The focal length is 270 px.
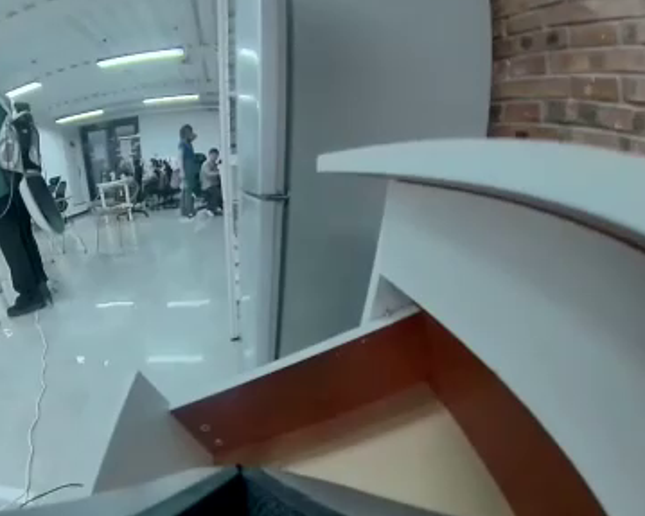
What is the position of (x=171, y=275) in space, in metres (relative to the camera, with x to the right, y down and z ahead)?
(-1.107, 0.092, 1.807)

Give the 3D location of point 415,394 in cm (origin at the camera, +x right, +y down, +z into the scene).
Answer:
(10.6, 13.8, 26.7)

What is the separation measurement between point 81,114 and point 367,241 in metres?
4.958

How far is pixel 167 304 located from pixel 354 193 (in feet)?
4.390

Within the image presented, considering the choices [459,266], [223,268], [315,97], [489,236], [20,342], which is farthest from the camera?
[223,268]

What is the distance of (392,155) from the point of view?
0.420 ft

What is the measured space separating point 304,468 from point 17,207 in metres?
2.023

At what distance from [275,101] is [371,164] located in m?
0.396

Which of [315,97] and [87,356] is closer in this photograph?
[315,97]

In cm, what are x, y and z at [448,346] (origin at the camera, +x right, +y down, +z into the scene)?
(11.2, 7.0, 22.7)

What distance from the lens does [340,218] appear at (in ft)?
1.895

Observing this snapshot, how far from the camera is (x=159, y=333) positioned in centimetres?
113.2

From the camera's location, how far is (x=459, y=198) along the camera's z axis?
0.500 ft

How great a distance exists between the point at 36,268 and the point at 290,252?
1873 mm

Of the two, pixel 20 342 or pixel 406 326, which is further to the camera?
pixel 20 342

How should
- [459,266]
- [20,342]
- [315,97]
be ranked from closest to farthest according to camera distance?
[459,266] < [315,97] < [20,342]

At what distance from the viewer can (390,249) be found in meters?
0.225

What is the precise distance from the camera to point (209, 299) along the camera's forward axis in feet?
4.978

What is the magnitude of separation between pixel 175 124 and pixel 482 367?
452.4 centimetres

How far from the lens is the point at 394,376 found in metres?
0.263

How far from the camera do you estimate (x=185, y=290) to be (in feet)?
5.288

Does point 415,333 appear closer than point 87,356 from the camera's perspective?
Yes

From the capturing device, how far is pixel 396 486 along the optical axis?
18.6 cm
